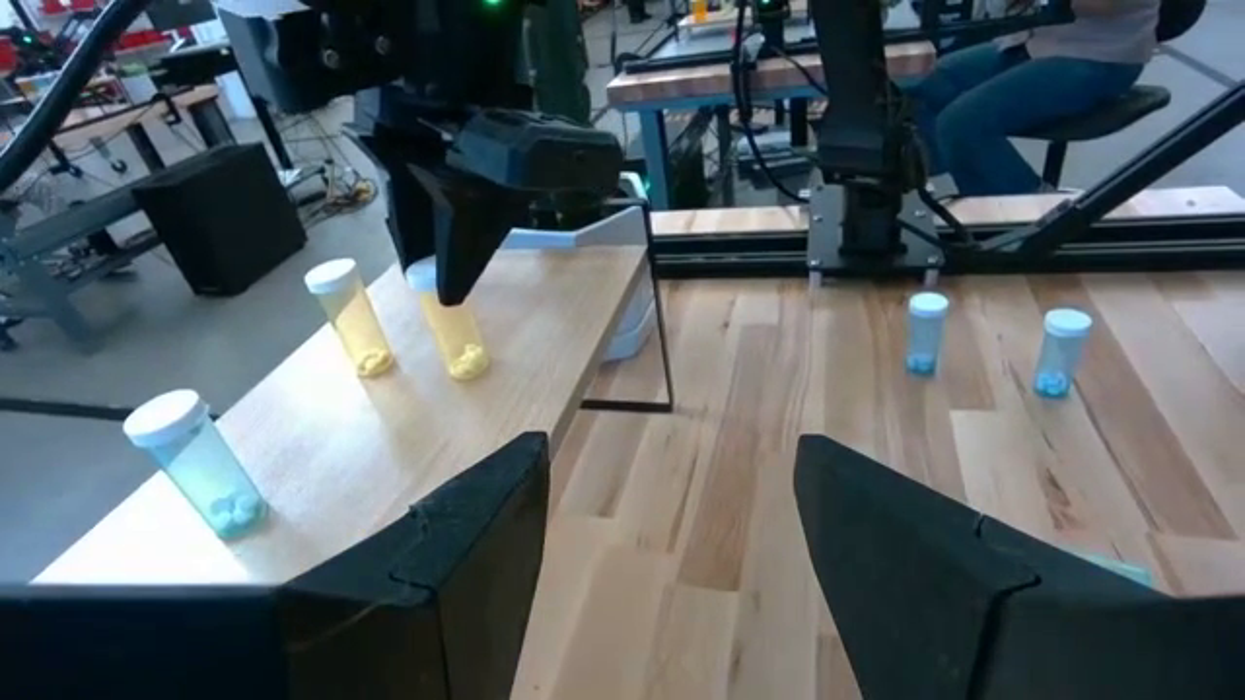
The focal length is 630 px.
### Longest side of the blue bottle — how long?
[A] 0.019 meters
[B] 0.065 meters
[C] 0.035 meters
[B]

